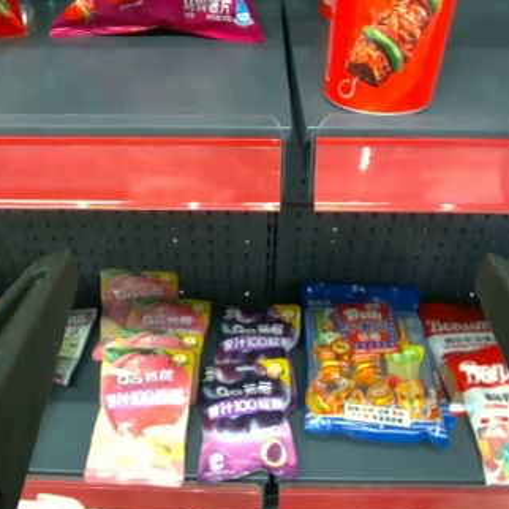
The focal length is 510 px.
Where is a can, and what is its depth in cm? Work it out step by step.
Position in the image: (388, 32)
Opposite edges: (328, 56), (441, 56)
Span in the image = 441 - 328 = 113 px
Physical span ≈ 6.3 cm
Depth = focal length · physical span / span in the image = 510 · 6.3 / 113 = 28.4 cm
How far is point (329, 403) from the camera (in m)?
0.592
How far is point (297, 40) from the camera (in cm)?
39.6
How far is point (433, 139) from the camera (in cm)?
27.1
